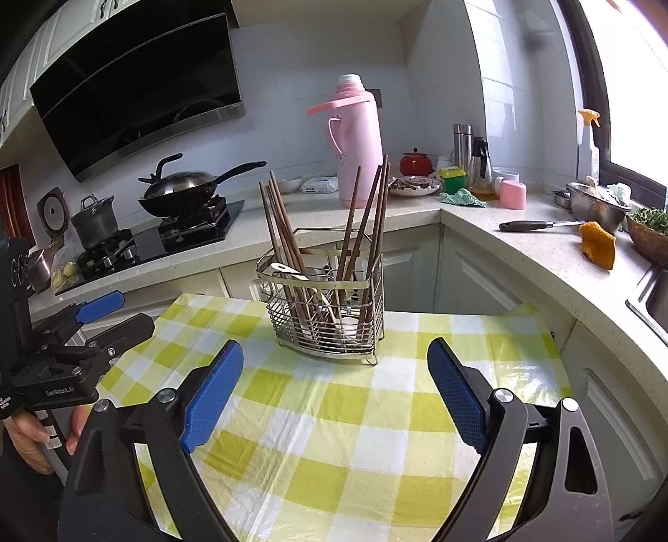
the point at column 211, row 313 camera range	19.9 inches
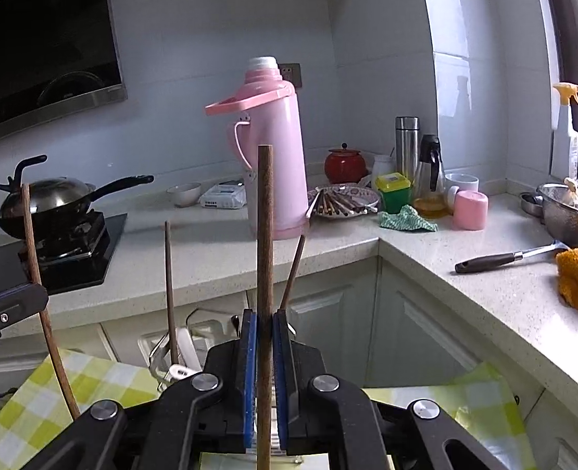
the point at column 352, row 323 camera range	29.1 inches
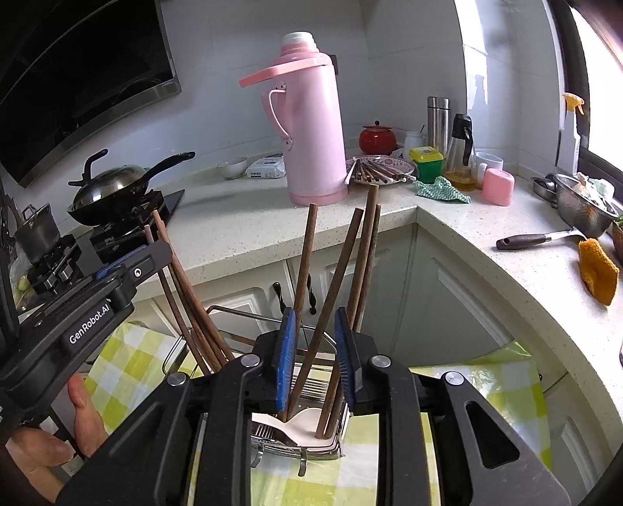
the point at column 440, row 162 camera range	19.6 inches
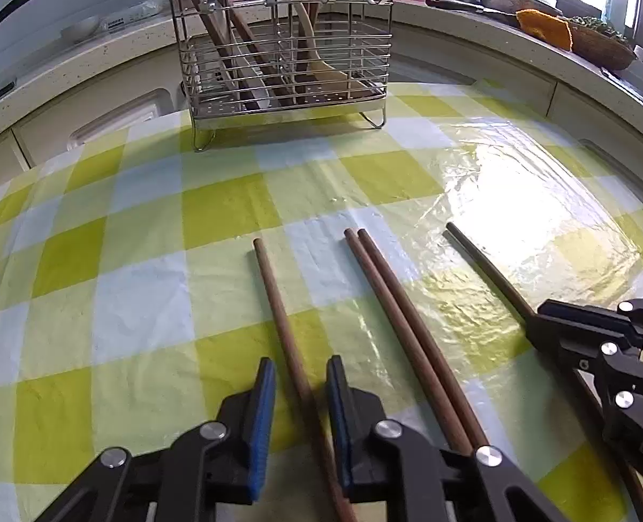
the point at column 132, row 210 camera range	7.8 inches
